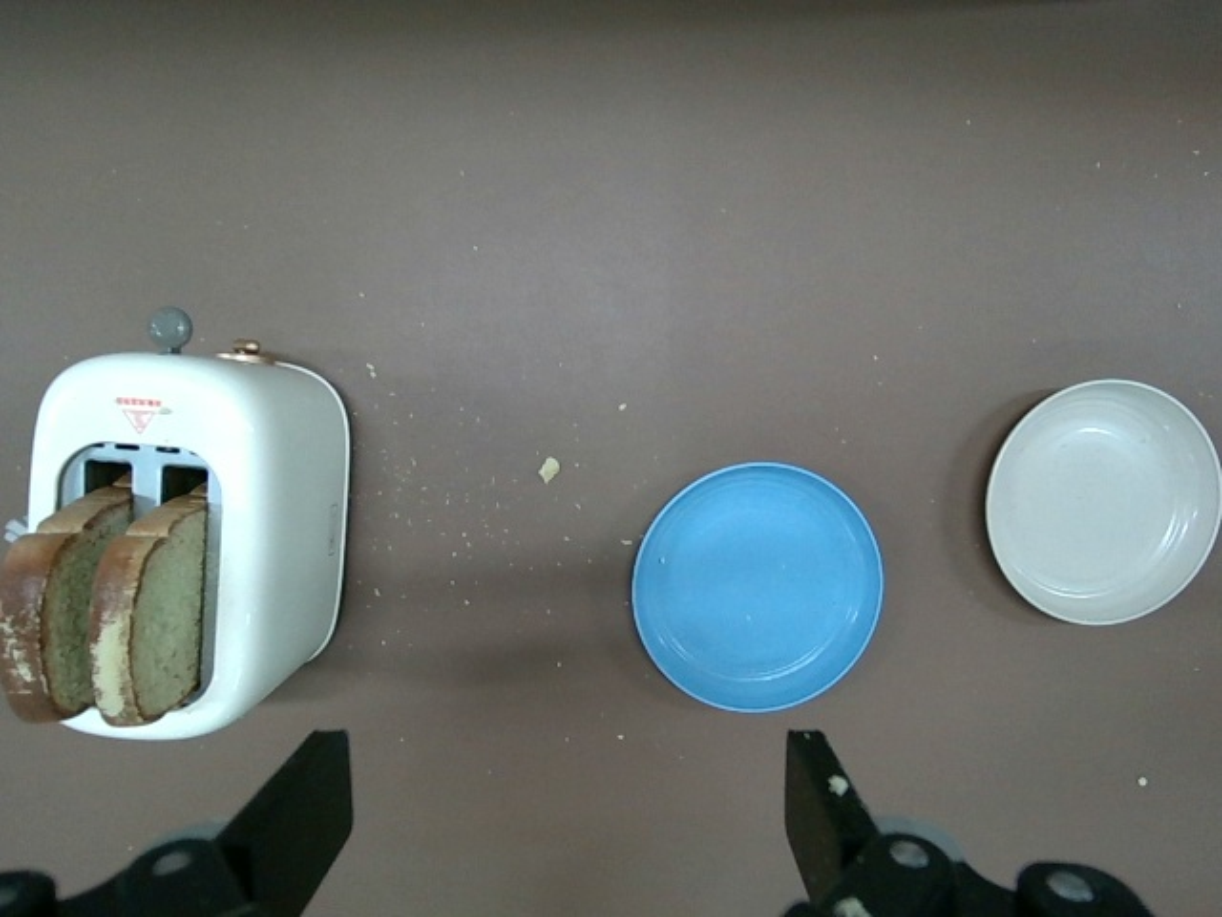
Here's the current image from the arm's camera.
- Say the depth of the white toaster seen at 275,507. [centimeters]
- ~43.3 centimeters
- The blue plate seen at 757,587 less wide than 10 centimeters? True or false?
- False
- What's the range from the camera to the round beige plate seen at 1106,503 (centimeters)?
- ~60.1 centimeters
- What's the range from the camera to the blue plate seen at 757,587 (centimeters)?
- ~59.4 centimeters
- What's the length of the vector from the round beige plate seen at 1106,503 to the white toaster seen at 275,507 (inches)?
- ~24.6 inches
